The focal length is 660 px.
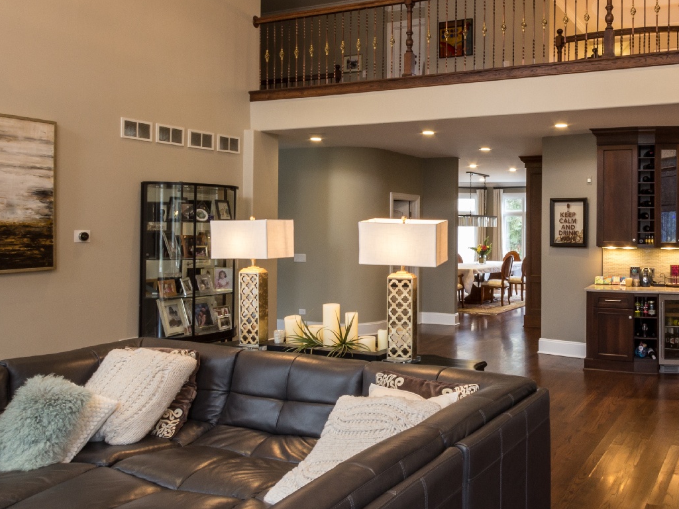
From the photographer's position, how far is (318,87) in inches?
260

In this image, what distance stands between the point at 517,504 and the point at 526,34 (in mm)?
7886

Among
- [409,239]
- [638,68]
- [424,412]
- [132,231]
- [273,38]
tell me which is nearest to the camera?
[424,412]

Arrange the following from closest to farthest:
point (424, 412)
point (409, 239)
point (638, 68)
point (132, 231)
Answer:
point (424, 412)
point (409, 239)
point (638, 68)
point (132, 231)

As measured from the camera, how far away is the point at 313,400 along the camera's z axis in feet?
11.0

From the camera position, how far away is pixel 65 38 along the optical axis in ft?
17.5

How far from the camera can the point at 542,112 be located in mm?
5522

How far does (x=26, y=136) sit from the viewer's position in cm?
509

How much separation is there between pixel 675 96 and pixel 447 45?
177 inches

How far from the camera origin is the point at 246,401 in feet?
11.8

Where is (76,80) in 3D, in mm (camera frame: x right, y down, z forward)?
(-1969, -1351, 5424)

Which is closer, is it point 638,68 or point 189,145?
point 638,68

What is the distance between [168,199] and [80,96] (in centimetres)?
108

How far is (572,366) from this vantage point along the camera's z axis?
22.9ft

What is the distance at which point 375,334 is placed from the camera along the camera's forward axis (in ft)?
12.4

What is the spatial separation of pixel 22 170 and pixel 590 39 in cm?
758

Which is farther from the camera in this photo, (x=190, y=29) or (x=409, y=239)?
(x=190, y=29)

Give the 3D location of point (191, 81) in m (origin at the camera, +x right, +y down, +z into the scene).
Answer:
(-1.33, -1.62, 6.36)

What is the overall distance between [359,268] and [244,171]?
283 cm

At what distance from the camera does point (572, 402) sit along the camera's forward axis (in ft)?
18.2

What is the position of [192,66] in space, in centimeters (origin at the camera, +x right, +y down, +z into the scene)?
(-132, -175, 636)

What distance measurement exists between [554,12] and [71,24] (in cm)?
525

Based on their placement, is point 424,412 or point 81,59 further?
point 81,59
